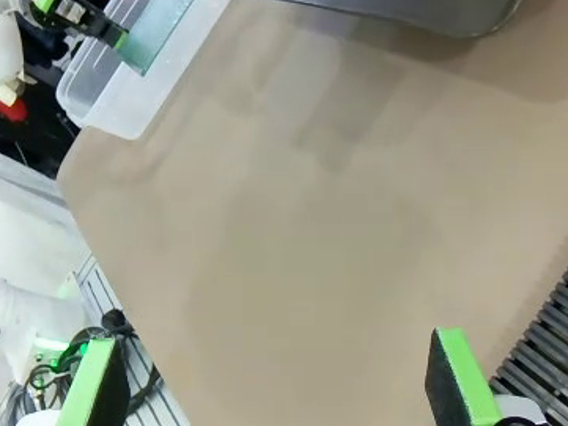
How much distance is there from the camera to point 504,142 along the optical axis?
0.45m

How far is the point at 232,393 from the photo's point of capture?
0.56 m

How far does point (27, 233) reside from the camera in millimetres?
1803

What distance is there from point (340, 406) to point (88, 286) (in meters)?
0.74

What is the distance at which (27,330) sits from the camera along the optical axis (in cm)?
92.7

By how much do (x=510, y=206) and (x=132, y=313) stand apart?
1.620ft

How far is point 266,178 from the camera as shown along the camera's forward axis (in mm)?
637

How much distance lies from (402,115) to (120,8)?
61.0 centimetres

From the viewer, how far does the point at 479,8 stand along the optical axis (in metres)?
0.42

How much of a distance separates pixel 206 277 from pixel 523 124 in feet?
1.25

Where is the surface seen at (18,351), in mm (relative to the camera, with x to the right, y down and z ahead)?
(-479, 256, 935)

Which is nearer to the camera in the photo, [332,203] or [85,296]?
[332,203]

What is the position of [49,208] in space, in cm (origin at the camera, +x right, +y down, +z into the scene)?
(-79.7, -1.1, 182.5)

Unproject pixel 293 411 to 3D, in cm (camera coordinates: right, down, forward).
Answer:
(0.9, 18.1, 49.9)

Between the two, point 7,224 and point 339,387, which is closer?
point 339,387

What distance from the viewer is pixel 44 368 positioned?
96.6 cm

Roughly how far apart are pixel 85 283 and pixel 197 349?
1.827 ft

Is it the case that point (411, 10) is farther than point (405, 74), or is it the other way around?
point (405, 74)

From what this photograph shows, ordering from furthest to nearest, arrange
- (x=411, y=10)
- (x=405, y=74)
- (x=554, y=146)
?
(x=405, y=74), (x=411, y=10), (x=554, y=146)

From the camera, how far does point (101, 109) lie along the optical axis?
79.2 centimetres

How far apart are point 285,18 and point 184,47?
183 millimetres

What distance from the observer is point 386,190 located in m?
0.52

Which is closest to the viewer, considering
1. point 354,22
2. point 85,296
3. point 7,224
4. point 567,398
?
point 567,398
